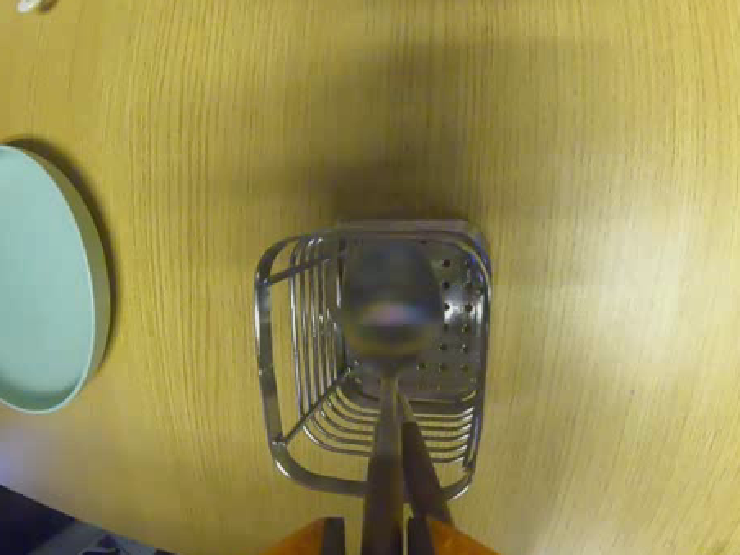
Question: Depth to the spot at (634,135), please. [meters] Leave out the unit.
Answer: 0.217

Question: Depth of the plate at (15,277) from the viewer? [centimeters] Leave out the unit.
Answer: 32.9

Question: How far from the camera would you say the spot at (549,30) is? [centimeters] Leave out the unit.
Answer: 22.1

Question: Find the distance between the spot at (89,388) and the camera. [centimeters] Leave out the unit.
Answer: 33.1

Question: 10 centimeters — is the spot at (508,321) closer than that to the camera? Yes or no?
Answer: no

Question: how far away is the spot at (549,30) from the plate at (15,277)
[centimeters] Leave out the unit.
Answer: 38.0

